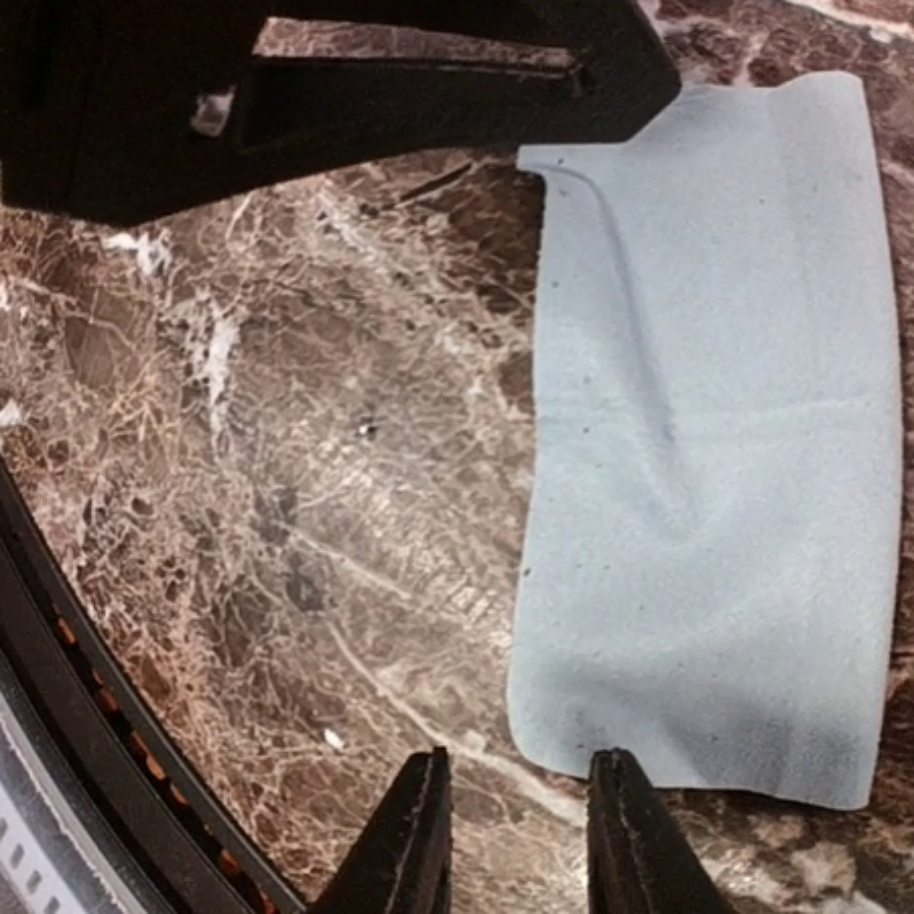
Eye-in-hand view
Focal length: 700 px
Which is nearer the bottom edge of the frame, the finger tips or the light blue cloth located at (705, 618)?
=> The finger tips.
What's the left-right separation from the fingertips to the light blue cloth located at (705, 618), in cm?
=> Right 3.3 cm.
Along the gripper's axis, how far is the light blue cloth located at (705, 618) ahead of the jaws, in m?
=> 0.029 m.
